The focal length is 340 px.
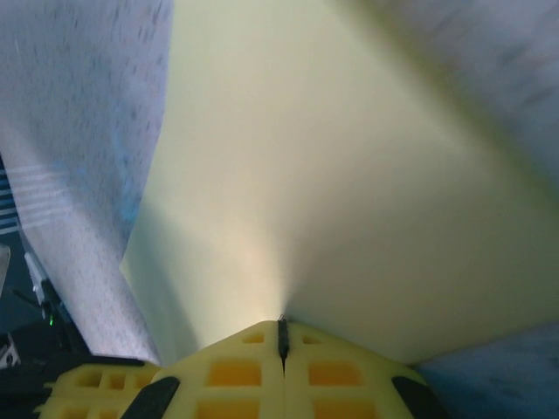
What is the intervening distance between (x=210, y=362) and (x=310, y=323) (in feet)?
0.09

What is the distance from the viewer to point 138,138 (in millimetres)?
135

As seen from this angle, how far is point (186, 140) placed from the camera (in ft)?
0.36

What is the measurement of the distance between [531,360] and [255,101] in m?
0.07

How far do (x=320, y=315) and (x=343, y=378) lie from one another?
0.02 meters

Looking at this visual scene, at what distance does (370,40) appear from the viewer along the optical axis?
5.7 centimetres

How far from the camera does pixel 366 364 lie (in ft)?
0.22

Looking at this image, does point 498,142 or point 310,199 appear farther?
point 310,199

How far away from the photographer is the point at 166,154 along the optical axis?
121 millimetres

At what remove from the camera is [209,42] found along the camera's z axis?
0.288ft

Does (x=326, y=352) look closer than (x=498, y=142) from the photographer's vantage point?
No

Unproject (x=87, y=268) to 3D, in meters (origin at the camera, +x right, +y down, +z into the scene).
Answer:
(-0.156, 0.045, 0.275)

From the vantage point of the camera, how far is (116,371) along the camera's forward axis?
6.04 inches

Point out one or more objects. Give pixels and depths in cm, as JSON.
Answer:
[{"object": "pale sheet", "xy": [350, 175], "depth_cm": 6.7}]

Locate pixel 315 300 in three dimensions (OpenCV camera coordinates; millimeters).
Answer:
(9, 21, 83)

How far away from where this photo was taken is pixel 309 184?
75mm

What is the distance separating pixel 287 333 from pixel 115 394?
10.5 cm

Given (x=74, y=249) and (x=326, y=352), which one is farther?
(x=74, y=249)
